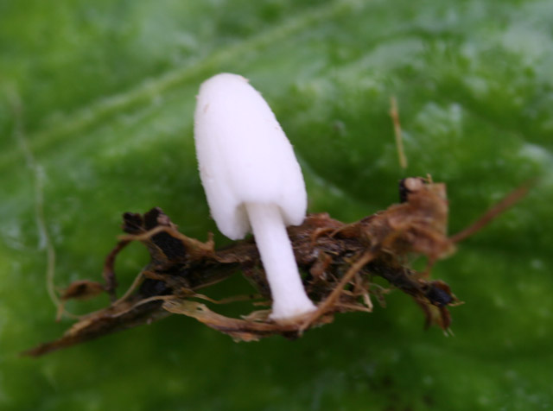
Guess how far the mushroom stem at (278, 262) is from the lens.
5.7 centimetres
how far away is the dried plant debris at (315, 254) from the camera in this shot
5.9 centimetres
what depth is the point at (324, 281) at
5.9 centimetres
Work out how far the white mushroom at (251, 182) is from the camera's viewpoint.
5.6 centimetres
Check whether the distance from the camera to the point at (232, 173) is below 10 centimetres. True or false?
true
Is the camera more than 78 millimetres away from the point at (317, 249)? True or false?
false
